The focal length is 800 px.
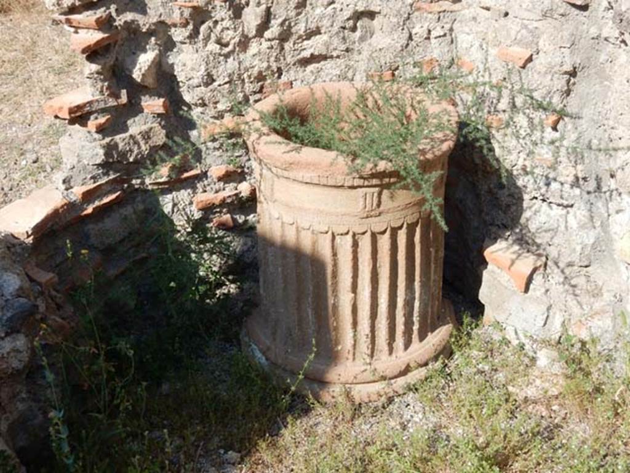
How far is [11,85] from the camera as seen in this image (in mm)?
5055

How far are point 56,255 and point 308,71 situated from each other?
1.50 m

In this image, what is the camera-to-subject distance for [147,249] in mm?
4086

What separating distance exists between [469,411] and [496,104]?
4.54 ft

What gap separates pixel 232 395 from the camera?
11.9 ft

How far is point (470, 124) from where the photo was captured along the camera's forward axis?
3.78 m

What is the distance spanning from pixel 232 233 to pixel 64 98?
3.56 feet

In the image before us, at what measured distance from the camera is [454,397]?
3.58 m

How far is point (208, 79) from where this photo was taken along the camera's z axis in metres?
3.84

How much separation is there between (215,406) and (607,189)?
6.47 feet

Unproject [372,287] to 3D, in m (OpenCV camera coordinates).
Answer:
(0.25, 0.22, 3.50)

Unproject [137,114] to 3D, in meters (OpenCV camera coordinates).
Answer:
(-0.86, -0.59, 3.87)

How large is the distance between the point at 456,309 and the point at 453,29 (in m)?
1.46

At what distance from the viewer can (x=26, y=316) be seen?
310 cm

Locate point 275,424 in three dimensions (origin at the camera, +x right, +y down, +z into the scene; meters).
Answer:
(-0.17, 0.83, 3.53)

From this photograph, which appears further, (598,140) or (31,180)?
(31,180)

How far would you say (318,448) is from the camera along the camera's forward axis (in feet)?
11.1

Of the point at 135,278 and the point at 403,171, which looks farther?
the point at 135,278

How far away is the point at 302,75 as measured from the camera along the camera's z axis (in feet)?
13.1

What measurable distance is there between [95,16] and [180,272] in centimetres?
123

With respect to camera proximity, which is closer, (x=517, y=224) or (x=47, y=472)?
(x=47, y=472)
